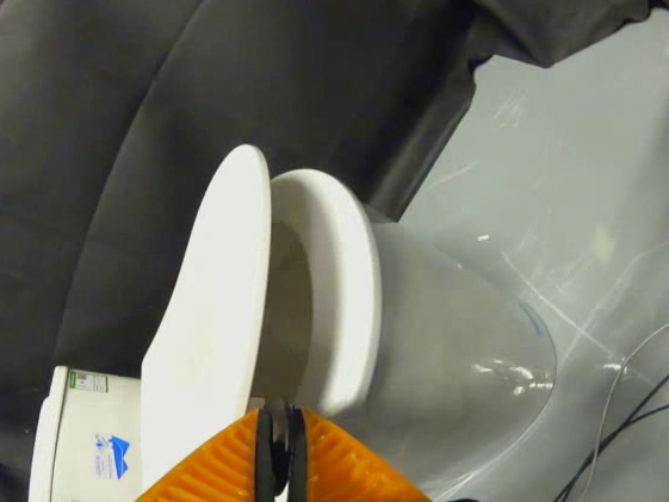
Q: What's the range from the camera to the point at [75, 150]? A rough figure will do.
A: 566 mm
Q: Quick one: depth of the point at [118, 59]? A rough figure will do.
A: 523 mm
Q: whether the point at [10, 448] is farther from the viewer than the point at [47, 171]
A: yes
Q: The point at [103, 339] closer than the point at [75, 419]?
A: no
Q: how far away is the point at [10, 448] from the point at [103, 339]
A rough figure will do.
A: 670 mm
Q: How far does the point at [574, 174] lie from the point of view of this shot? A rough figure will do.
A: 599 mm
